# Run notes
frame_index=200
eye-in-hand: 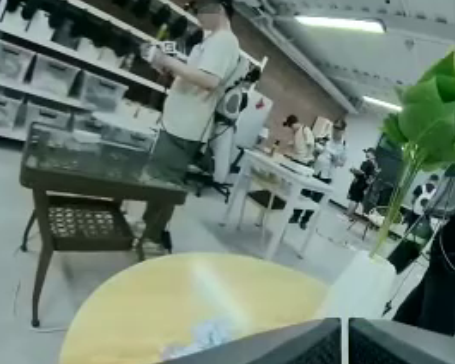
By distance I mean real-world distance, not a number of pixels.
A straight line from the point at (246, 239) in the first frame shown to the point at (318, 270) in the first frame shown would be 2.5ft long.
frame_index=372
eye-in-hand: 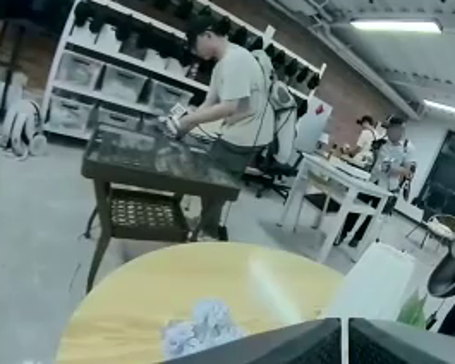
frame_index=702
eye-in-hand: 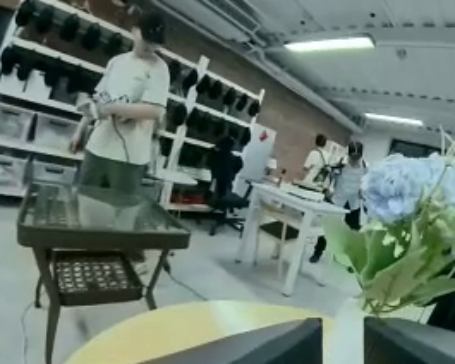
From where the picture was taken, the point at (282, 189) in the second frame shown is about 11.9ft away.
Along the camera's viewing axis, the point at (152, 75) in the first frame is 9.9ft out.
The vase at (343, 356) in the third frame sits 0.6ft from the camera.
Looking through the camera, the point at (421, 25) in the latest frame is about 6.4ft away.
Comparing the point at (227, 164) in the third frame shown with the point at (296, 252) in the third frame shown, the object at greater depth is the point at (227, 164) in the third frame shown.
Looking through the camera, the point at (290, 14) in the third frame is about 9.8ft away.
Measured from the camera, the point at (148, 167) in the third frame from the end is 4.3ft away.
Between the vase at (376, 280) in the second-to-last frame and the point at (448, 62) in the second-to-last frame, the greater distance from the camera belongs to the point at (448, 62) in the second-to-last frame.
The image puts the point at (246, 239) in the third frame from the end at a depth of 8.3ft.
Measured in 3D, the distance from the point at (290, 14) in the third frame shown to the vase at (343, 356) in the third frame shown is 12.1ft.
